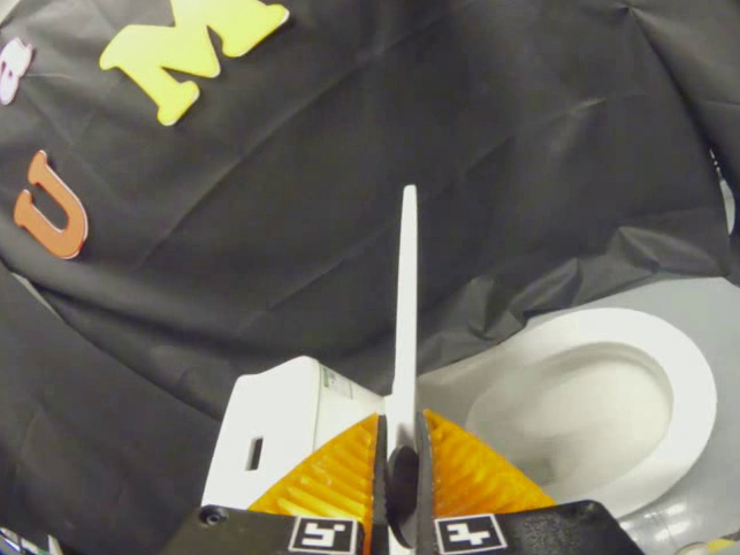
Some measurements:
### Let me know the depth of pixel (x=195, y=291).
101 cm

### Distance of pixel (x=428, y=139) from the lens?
80 cm

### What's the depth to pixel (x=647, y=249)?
83 cm

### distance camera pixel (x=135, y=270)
93 cm

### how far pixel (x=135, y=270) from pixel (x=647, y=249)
148 cm

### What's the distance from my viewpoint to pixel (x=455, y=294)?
113 cm

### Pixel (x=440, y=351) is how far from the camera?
126 cm

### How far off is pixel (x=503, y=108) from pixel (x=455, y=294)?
65 cm

